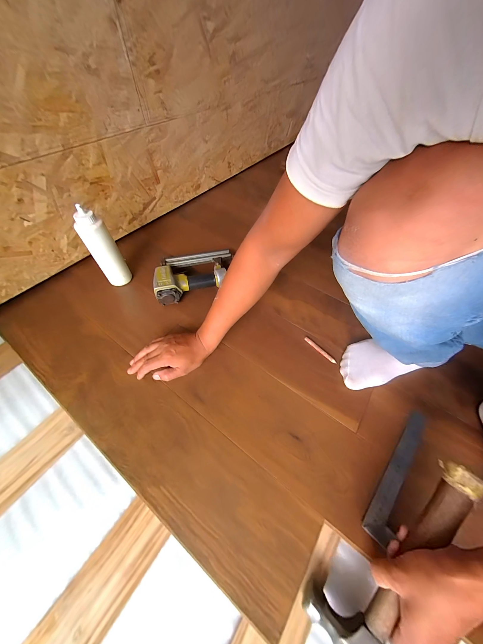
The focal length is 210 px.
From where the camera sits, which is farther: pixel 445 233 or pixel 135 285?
pixel 135 285

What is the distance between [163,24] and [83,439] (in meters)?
0.951

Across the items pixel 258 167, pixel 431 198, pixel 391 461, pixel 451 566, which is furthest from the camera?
pixel 258 167

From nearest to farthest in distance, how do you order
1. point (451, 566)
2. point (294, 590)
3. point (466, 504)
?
point (451, 566) < point (466, 504) < point (294, 590)

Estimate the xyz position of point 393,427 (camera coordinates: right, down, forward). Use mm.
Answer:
(303, 210, 429)

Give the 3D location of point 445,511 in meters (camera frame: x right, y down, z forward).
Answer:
(0.260, 0.242, 0.274)

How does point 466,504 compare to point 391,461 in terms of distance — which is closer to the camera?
point 466,504

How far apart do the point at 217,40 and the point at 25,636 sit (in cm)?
129.9

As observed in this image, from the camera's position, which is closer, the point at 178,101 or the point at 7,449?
the point at 7,449

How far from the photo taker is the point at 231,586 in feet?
0.984

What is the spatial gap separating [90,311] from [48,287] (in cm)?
15.4

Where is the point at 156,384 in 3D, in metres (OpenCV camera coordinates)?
(-0.180, 0.132, 0.454)

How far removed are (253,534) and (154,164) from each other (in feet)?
3.098

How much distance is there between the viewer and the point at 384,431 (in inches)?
16.70

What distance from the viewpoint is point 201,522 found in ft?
1.104

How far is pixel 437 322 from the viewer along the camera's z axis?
0.243 meters

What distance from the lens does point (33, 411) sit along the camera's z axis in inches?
16.95

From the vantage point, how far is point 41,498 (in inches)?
14.07

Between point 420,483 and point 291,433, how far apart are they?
22.3cm

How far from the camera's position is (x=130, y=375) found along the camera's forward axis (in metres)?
0.462

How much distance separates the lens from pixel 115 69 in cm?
48.8

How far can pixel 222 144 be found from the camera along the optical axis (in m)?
0.850

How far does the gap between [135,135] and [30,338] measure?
0.596 metres
